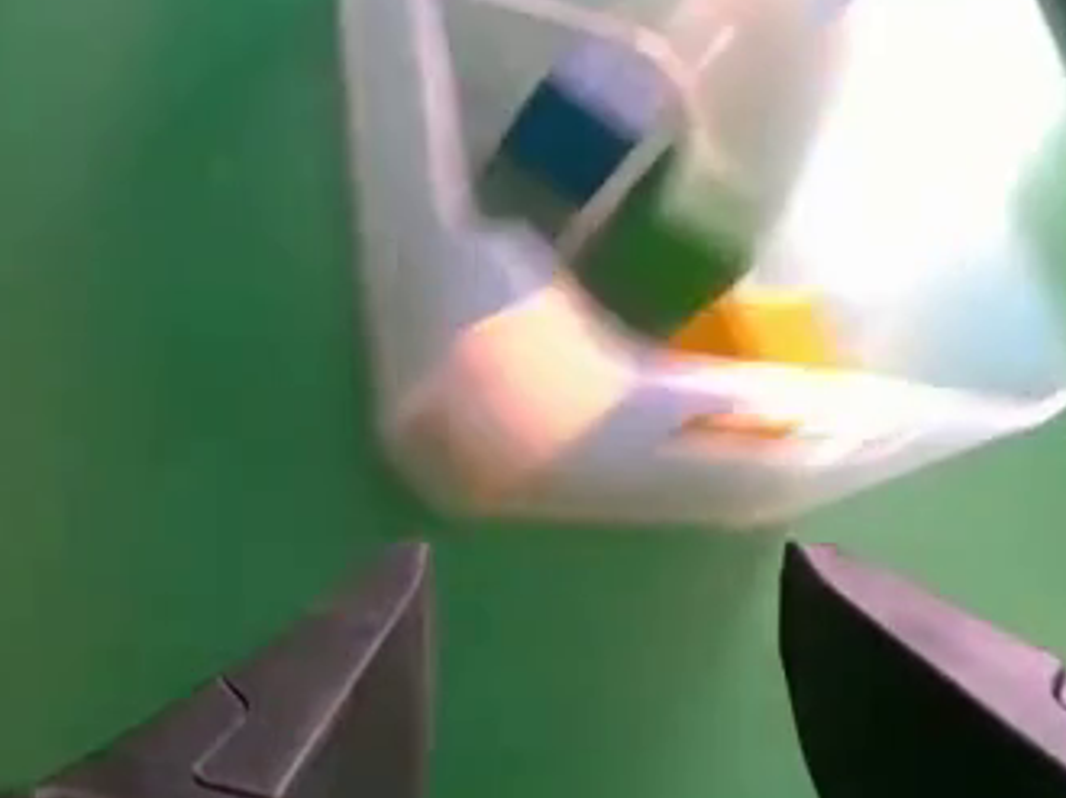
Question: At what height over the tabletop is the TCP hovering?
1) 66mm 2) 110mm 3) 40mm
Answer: 2)

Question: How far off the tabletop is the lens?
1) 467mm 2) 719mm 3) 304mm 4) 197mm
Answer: 4)

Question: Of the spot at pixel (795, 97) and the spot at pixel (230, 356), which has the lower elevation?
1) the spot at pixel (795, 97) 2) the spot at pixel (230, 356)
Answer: 2)

